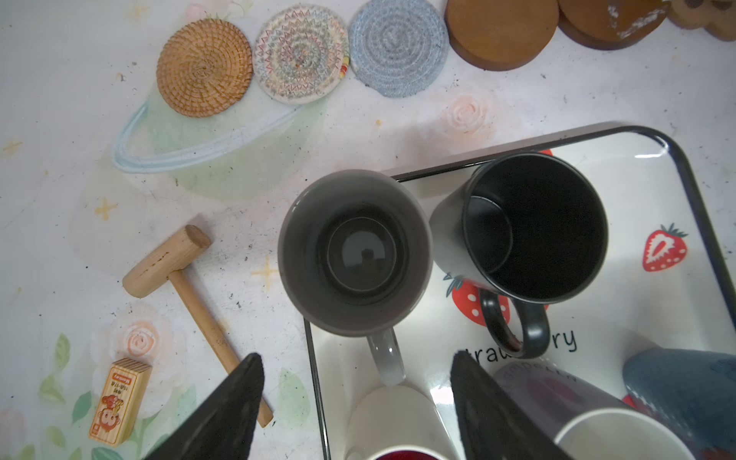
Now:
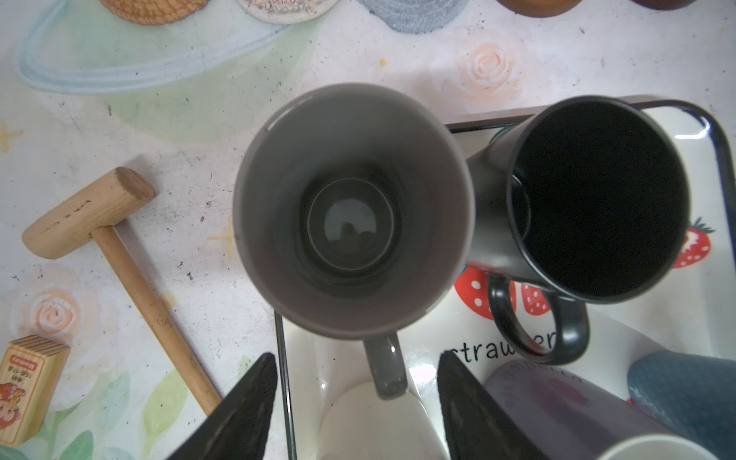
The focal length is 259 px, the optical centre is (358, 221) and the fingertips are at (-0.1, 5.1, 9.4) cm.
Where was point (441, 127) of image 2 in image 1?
[406, 192]
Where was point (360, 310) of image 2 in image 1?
[366, 318]
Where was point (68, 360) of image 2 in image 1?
[151, 376]
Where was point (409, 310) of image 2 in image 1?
[400, 311]
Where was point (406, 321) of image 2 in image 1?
[398, 319]
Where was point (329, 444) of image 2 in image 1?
[354, 439]
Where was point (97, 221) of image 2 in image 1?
[173, 267]
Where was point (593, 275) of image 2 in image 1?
[549, 282]
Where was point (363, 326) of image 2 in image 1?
[369, 326]
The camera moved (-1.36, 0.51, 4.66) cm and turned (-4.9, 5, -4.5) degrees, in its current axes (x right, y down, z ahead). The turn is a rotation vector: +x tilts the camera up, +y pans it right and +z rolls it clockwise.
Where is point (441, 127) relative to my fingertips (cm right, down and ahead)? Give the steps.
Match in image 1: (406, 192)
Lens distortion: small
Without the rotation = (406, 192) rotated by (4.9, -5, 4.5) degrees = (386, 173)
Disparity in x = 386 - 441 = -55 px
Pixels from centre = 386 - 358 = 28 px
Depth = (focal length * move right - pixels from centre * move ahead) / disparity = (259 * (-1.36) - 28 * 4.66) / (-55) = (-352.24 - 130.48) / (-55) = -482.72 / (-55) = 8.8 cm
Right of the camera: about 2.8 cm
Down from the camera: about -3.0 cm
From the fingertips = (right, down, depth) - fingertips = (2.8, -3.0, 8.8) - (-0.1, 5.1, 9.4) = (2.9, -8.1, -0.6) cm
Between the fingers? no
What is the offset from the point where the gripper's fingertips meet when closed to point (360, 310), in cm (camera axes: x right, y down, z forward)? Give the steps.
Match in image 1: (366, 318)
Lens distortion: small
Without the rotation = (366, 318) rotated by (4.9, -5, 4.5) degrees = (337, 293)
Disparity in x = 337 - 360 = -23 px
Pixels from centre = 337 - 358 = -21 px
Depth = (focal length * move right - pixels from centre * move ahead) / disparity = (259 * (-1.36) - (-21) * 4.66) / (-23) = (-352.24 - (-97.86)) / (-23) = -254.38 / (-23) = 11.1 cm
Right of the camera: about 0.1 cm
Down from the camera: about 3.5 cm
From the fingertips = (right, down, depth) - fingertips = (0.1, 3.5, 11.1) - (-0.1, 5.1, 9.4) = (0.2, -1.6, 1.7) cm
Between the fingers? no
